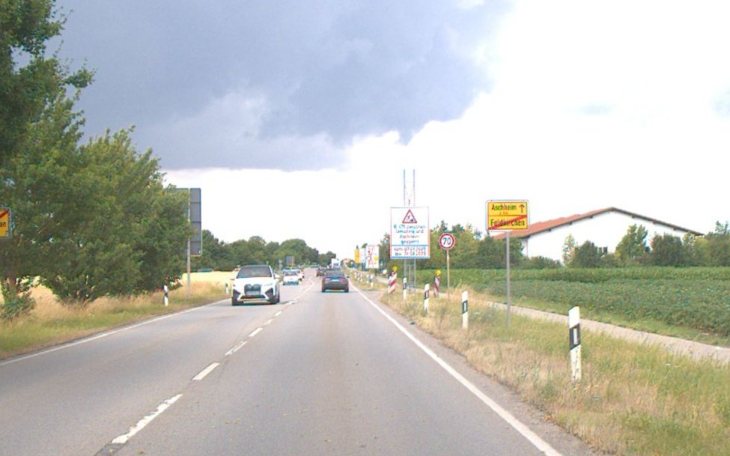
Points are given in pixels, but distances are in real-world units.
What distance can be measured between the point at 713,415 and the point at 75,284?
109 ft

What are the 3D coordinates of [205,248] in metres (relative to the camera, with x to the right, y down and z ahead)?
(-8.66, 1.07, 65.43)

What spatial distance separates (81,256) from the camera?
139 feet

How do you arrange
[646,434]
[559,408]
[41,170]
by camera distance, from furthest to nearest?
[41,170]
[559,408]
[646,434]

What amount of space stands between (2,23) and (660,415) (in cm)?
1089

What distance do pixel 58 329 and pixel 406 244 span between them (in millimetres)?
32302

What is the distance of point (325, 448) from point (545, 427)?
265 centimetres

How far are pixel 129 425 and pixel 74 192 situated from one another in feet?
75.5

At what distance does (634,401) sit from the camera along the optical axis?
42.8 ft

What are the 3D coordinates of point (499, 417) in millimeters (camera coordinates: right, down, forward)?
(1427, 1919, 12815)

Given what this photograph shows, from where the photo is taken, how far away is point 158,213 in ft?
148

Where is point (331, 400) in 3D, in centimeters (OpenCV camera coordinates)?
(-40, 195, 1425)

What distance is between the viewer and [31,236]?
3390 cm

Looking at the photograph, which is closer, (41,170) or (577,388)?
(577,388)

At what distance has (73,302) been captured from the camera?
144 feet

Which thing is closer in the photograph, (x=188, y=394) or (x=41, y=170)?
(x=188, y=394)

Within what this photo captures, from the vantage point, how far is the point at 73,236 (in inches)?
1712

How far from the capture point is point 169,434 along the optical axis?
36.6 feet

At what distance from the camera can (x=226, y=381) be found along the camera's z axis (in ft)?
54.2

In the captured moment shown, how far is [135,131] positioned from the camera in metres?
45.5

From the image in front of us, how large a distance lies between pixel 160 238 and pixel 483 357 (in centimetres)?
3485

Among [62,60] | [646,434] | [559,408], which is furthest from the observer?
[62,60]

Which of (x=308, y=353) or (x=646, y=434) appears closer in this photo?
(x=646, y=434)
